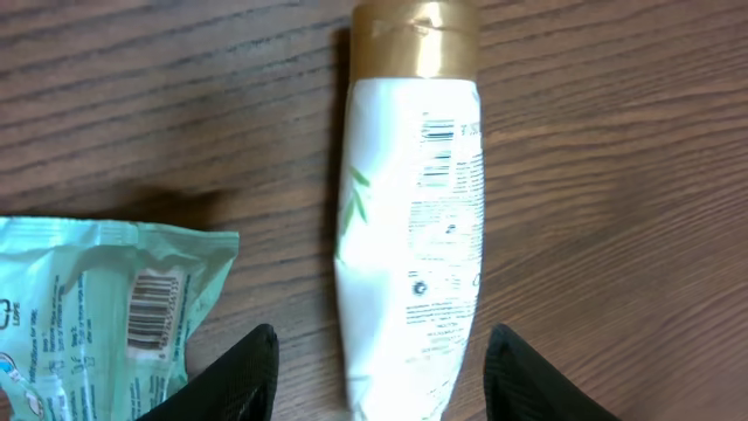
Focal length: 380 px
Along the direction of approach, how far does the tube at 408,211 lie ahead of the tips? About 0.057 meters along the axis.
What's the planar correction from the current tool axis to the tube at 408,211? 0.013 meters to the right and 0.010 meters up to line up with the tube at 408,211.
The gripper should point straight at the gold cap at 416,34. How far must it move in each in-plane direction? Move 0.014 meters to the right and 0.070 meters up to align with the gold cap at 416,34.
Say whether the arm needs to shift left or right to align with the mint green packet at 105,305. My answer: left.
Is the mint green packet at 105,305 beyond where the jaws end up after a 0.057 meters advance along their pointing direction? (yes/no) No
